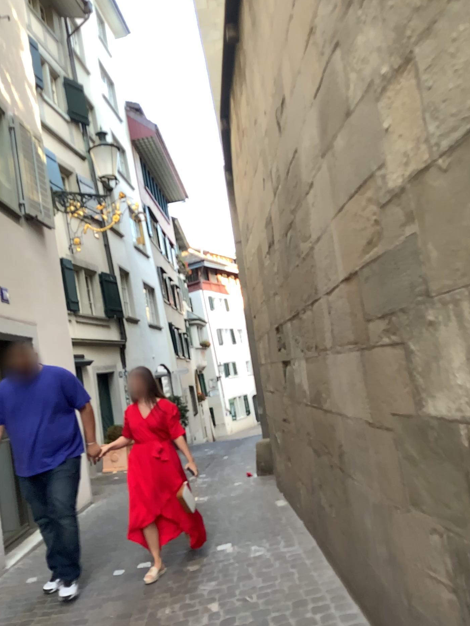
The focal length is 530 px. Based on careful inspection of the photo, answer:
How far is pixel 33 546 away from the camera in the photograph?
4.78 meters

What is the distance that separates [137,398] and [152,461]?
1.65 ft

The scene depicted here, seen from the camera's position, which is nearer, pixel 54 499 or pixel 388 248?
pixel 388 248

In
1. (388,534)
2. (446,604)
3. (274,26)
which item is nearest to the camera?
(446,604)

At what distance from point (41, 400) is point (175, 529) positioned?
1.43m

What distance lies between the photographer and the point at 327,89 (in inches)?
85.0

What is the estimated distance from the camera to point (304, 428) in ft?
12.3

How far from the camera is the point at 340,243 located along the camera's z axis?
7.48ft

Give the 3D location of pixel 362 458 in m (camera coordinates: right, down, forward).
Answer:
(0.56, 0.64, 2.35)

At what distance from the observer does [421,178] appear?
1.49 meters

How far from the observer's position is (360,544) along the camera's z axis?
2491 millimetres

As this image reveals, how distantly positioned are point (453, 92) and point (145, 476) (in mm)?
3562

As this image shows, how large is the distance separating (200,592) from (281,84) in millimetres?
3135

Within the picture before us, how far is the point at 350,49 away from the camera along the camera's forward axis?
6.18 feet

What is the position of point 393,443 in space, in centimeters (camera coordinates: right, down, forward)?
(58, 48, 195)

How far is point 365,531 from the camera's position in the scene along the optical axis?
2.40 meters

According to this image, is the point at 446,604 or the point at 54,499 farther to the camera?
the point at 54,499

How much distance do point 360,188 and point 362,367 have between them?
0.72m

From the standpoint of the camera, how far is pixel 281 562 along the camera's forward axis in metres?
3.58

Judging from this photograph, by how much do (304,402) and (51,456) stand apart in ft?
6.11

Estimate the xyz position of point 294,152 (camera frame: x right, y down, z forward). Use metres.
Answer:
(0.33, -0.88, 2.93)

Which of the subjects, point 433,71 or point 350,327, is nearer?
point 433,71

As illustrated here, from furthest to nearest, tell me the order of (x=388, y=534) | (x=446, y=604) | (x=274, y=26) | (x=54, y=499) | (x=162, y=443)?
(x=162, y=443), (x=54, y=499), (x=274, y=26), (x=388, y=534), (x=446, y=604)
